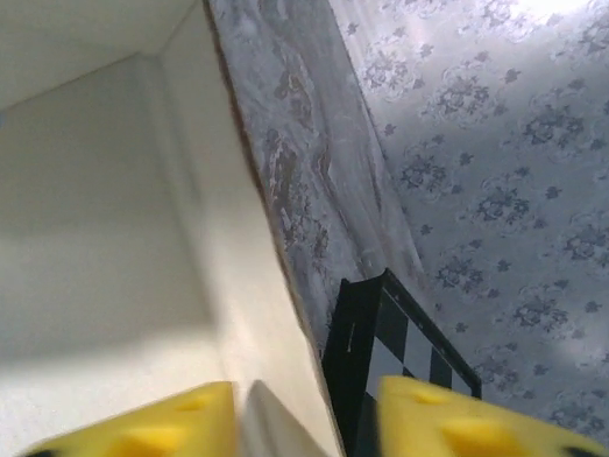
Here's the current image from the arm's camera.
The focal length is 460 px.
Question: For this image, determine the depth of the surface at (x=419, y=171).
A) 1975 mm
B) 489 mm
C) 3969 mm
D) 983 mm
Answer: B)

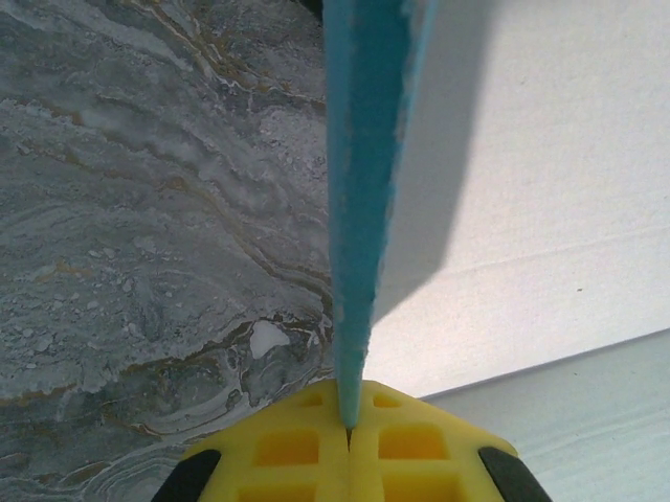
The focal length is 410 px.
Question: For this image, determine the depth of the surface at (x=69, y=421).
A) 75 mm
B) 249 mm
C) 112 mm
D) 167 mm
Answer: D)

